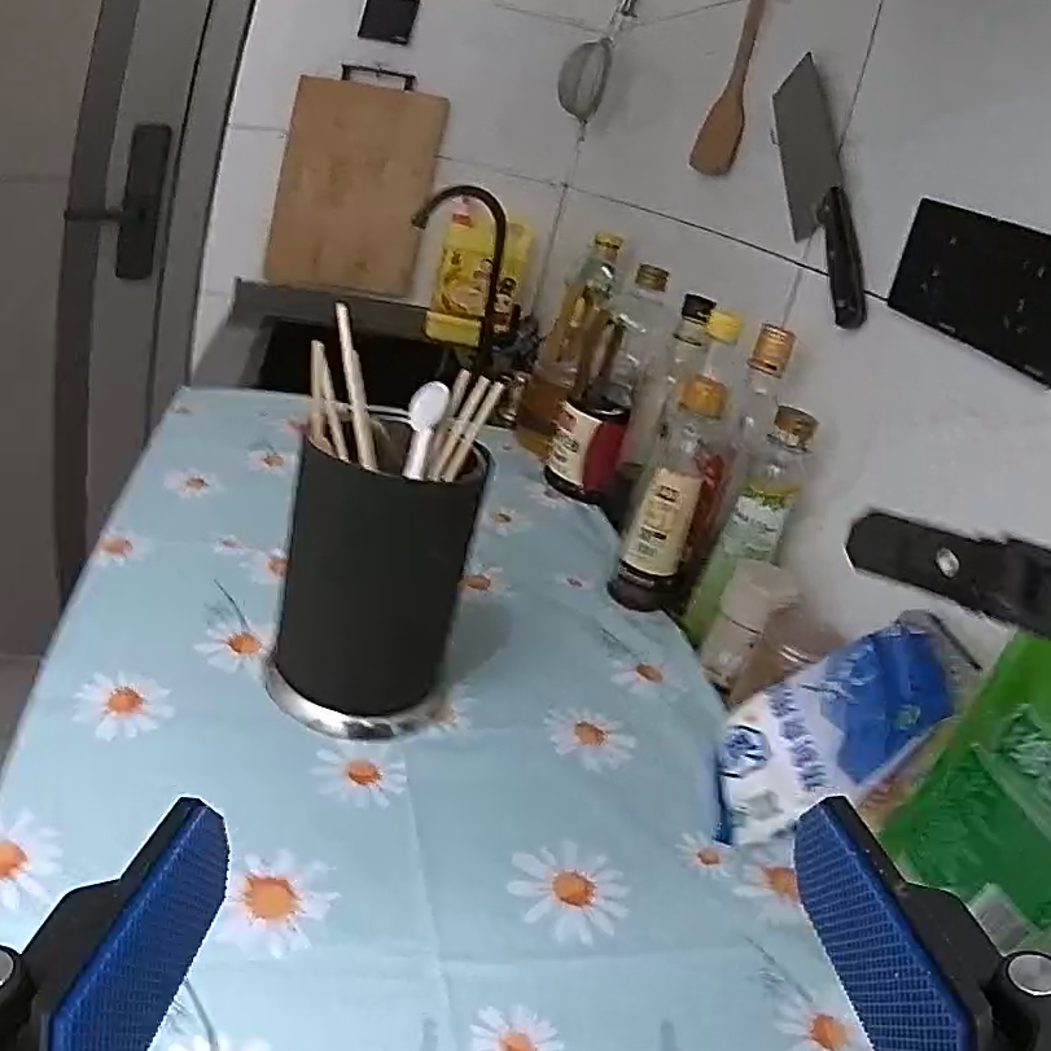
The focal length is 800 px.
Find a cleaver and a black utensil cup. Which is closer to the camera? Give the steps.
Cleaver: pixel (813, 176), depth ≈ 59.7 cm
Black utensil cup: pixel (381, 544), depth ≈ 40.9 cm
Compare the depths: 40.9 < 59.7
Closer: black utensil cup
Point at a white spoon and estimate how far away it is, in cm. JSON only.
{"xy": [432, 410], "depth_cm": 44.6}
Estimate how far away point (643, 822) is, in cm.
46.3
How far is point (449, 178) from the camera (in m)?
1.252
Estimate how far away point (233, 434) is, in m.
0.794
